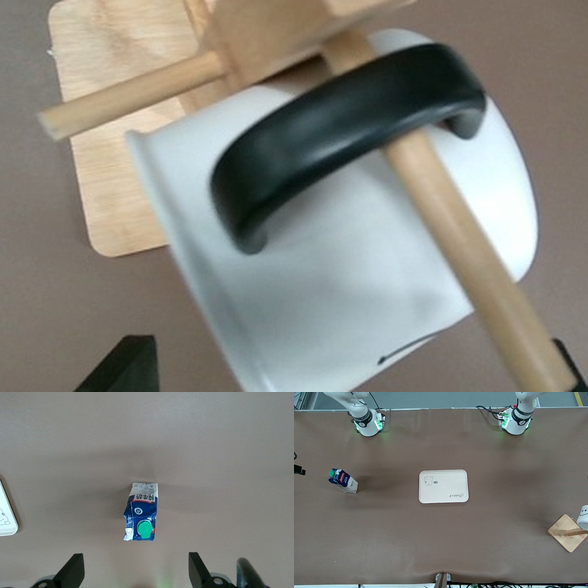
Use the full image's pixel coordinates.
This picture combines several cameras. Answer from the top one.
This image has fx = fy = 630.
the cup at (345, 258) vertical displacement from fingertip boresight, wrist camera: 35mm up
lateral correction for the cup at (345, 258): 2mm right
the cup at (345, 258) camera depth: 145mm
